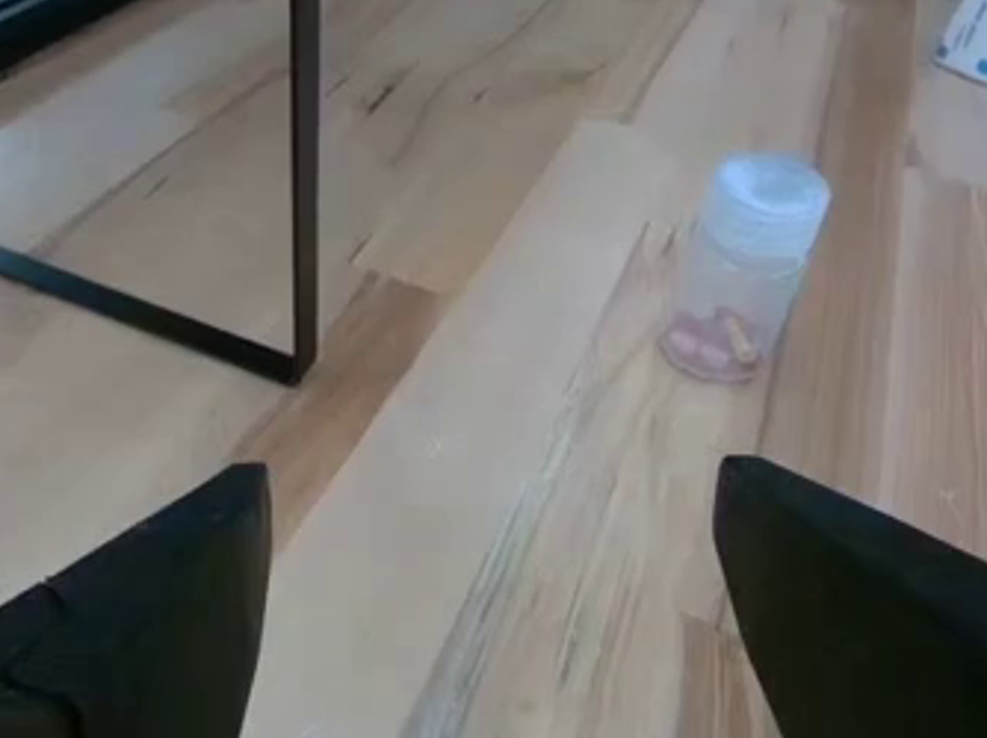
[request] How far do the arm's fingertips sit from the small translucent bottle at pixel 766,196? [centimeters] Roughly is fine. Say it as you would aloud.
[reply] eighteen centimetres
